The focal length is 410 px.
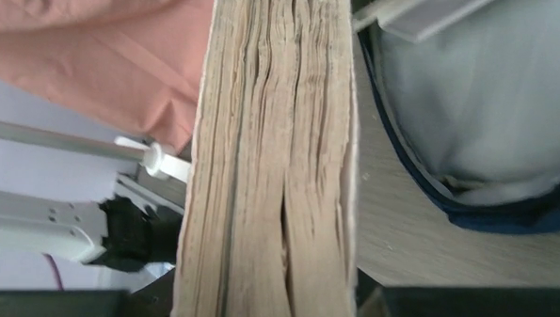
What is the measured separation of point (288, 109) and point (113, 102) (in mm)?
621

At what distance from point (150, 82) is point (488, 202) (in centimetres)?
56.9

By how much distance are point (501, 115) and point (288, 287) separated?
232 millimetres

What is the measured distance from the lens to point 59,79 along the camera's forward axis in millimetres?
604

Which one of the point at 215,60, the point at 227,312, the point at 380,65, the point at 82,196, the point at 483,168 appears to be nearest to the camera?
the point at 227,312

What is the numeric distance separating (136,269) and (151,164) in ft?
0.629

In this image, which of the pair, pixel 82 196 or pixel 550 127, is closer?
pixel 550 127

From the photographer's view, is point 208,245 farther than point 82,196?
No

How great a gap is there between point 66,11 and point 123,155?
220 millimetres

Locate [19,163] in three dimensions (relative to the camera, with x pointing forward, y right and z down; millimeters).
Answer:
(719, -467, 9)

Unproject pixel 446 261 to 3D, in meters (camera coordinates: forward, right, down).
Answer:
(0.325, 0.134, 0.083)

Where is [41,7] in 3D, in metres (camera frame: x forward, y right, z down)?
(0.563, -0.329, -0.209)

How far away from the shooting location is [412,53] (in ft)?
0.989

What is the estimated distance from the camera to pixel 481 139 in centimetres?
25.7

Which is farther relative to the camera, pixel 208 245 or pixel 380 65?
pixel 380 65

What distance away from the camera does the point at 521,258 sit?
0.937 ft

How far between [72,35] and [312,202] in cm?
65.0

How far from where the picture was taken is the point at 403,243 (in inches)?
13.98

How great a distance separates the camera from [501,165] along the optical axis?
0.242 meters

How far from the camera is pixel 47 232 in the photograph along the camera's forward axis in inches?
17.07

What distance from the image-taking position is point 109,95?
2.089 feet

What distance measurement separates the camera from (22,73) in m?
0.580

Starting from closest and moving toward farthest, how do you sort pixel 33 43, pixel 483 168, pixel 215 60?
pixel 215 60 < pixel 483 168 < pixel 33 43
